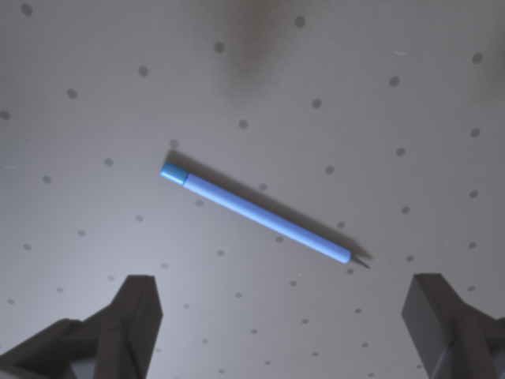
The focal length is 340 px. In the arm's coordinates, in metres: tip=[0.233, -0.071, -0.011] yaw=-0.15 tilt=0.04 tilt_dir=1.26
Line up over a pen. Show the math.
Pen: at (257, 214)
Spot straight below the gripper: (273, 206)
Offset right in the image ≈ -0.009 m
Offset up in the image ≈ 0.000 m
Image right, in the arm's axes = (cos(yaw), sin(yaw)) = (cos(-0.15), sin(-0.15)) = (0.989, -0.149)
Image up, in the arm's axes = (-sin(yaw), cos(yaw)) = (0.149, 0.989)
Move = offset right * image right + offset up * image up = -0.009 * (0.989, -0.149) + 0.000 * (0.149, 0.989) = (-0.009, 0.001) m
Goal = tip + move = (0.233, -0.071) + (-0.009, 0.001) = (0.224, -0.070) m
Distance to move = sqrt((-0.009)^2 + 0.001^2) = 0.009 m
Lined up to begin with (within 0.02 m)? 0.009 < 0.02, so yes
